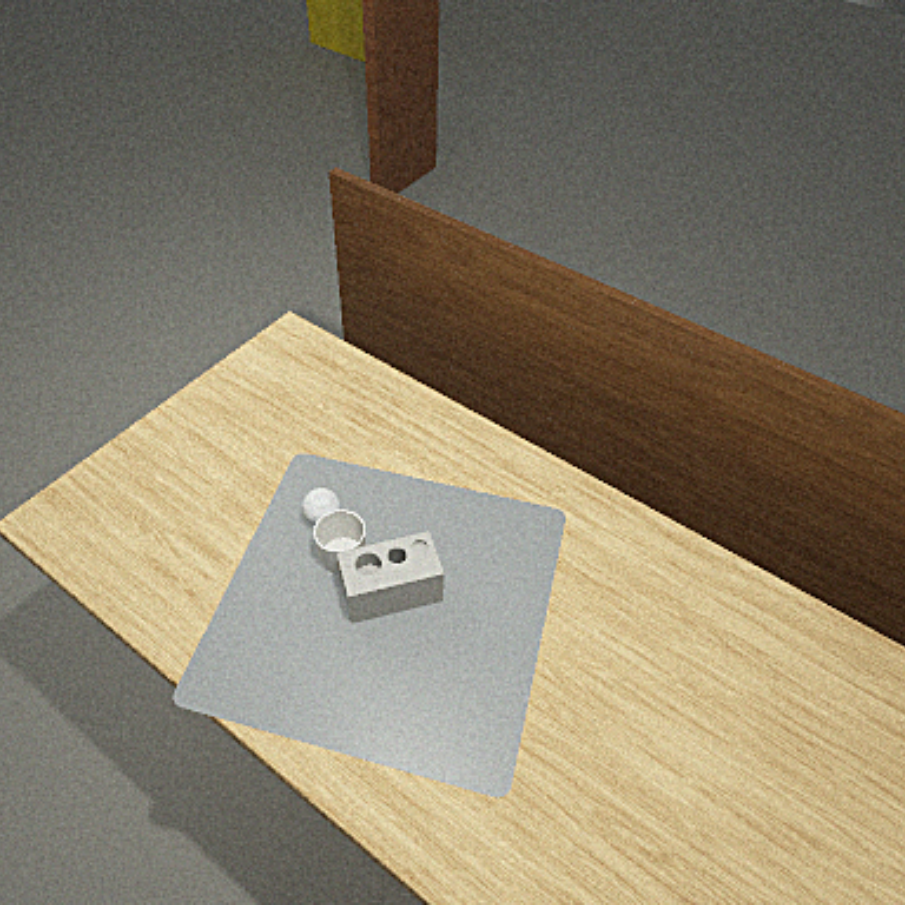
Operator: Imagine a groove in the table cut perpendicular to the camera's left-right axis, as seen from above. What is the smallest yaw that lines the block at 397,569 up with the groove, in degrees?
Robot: roughly 71 deg
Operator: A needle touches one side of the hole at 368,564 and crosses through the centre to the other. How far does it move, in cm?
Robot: roughly 4 cm
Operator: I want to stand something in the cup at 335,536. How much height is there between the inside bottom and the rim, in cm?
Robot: roughly 6 cm
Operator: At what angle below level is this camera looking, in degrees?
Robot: roughly 49 deg
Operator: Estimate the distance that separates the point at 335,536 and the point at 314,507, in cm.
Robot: roughly 5 cm
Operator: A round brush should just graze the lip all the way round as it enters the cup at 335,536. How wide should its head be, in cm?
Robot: roughly 7 cm
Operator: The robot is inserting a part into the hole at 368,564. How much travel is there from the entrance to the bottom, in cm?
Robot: roughly 3 cm
